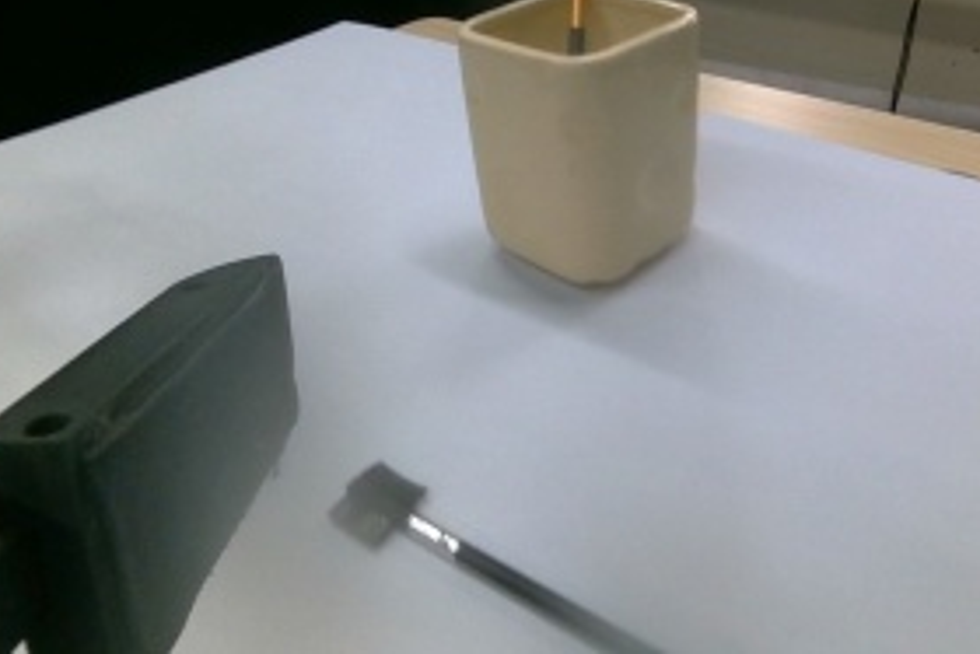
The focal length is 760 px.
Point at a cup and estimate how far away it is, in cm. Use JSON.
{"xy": [579, 120], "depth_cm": 29.2}
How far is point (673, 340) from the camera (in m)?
0.313
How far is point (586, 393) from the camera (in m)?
0.292
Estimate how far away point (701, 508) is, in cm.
24.5
